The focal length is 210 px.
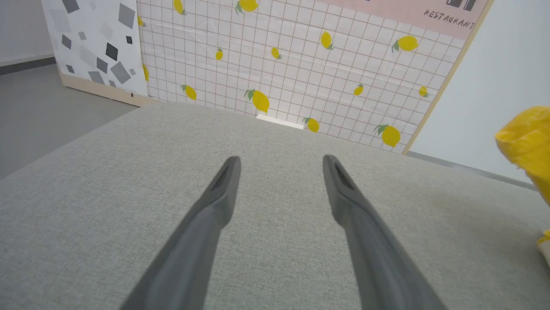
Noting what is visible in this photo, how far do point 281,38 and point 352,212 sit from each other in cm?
83.1

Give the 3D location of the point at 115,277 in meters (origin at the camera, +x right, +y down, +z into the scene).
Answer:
(-0.124, 0.103, 0.159)

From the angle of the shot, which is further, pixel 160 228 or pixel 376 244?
pixel 160 228

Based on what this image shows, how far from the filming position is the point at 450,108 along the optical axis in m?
0.951

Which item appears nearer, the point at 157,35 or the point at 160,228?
the point at 160,228

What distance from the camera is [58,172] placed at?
0.781 feet

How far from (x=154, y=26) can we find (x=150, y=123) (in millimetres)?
727

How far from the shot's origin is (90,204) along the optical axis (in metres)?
0.207

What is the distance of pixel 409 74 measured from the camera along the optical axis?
0.761 meters

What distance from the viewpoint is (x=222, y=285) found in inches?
6.55

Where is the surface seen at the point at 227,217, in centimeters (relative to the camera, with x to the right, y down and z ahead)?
(-1.9, 2.8, 8.4)

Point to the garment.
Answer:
(528,141)

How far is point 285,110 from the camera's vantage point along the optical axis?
92.8 centimetres

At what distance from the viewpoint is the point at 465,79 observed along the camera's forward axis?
88.0cm

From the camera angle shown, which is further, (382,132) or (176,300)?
(382,132)

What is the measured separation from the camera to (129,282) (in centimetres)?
15.8

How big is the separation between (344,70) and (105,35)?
103.9 centimetres

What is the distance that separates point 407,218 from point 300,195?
0.139 metres
